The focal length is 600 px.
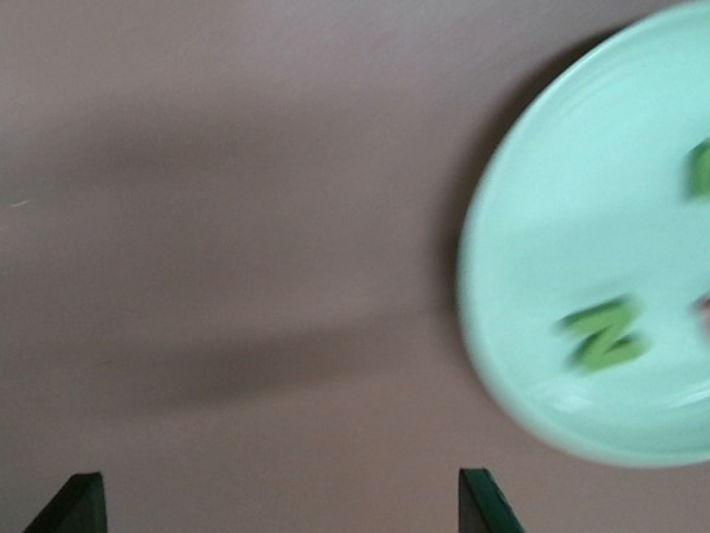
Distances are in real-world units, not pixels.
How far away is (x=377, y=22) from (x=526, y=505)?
24.8 centimetres

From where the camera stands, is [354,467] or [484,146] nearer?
[484,146]

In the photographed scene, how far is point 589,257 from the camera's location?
272mm

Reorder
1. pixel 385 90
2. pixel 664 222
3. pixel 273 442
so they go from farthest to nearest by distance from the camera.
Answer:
pixel 273 442 > pixel 664 222 > pixel 385 90

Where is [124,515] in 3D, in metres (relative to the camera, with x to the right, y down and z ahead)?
(-0.117, 0.127, 0.298)

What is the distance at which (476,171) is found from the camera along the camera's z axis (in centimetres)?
25.8

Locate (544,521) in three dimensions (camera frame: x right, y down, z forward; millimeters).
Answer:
(99, 134, 320)

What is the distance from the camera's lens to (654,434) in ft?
0.945

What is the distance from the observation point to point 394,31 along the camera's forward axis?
23.8 centimetres

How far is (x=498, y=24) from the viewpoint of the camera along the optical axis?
0.240m

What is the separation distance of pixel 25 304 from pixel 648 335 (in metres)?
0.285

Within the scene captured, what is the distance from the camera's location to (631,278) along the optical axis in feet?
0.908

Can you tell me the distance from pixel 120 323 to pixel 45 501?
10.8cm

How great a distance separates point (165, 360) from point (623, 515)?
25.0 centimetres

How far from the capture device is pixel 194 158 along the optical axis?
0.806 feet

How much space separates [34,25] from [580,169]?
228 millimetres

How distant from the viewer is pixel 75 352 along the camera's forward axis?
26.8 cm

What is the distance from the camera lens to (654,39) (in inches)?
9.18

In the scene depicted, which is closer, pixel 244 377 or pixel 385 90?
pixel 385 90

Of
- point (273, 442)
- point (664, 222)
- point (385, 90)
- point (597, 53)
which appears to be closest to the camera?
point (597, 53)

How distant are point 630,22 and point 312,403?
0.214 metres

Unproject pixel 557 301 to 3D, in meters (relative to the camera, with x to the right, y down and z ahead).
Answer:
(0.091, 0.016, 0.277)

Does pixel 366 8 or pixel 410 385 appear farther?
pixel 410 385
